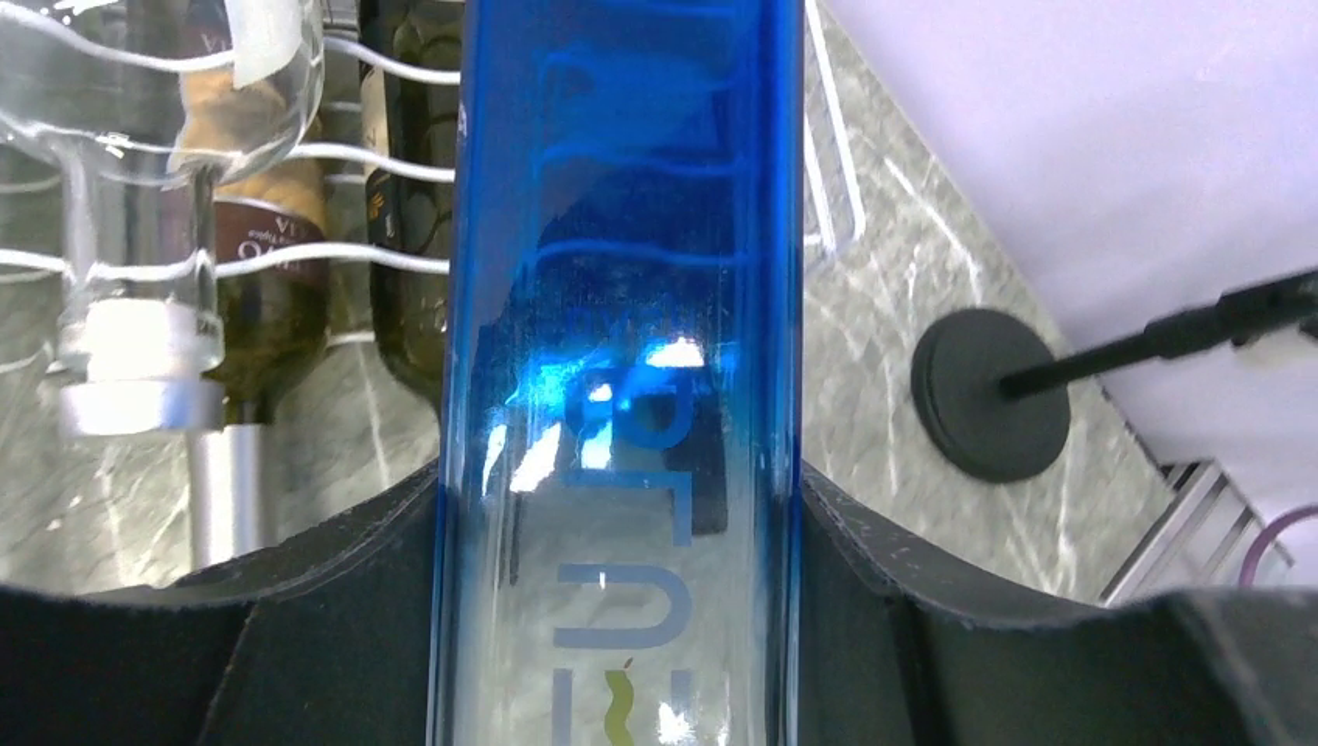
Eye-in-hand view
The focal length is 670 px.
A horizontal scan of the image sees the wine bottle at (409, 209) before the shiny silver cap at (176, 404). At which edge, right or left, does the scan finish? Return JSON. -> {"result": "left"}
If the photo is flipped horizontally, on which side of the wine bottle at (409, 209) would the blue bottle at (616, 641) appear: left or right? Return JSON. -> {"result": "left"}
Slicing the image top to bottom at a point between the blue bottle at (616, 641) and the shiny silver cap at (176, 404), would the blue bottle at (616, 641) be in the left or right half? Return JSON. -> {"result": "right"}
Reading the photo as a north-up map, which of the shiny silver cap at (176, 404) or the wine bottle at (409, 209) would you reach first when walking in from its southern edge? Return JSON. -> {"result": "the shiny silver cap"}
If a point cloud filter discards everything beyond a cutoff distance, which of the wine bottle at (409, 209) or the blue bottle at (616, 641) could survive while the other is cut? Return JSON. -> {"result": "the blue bottle"}
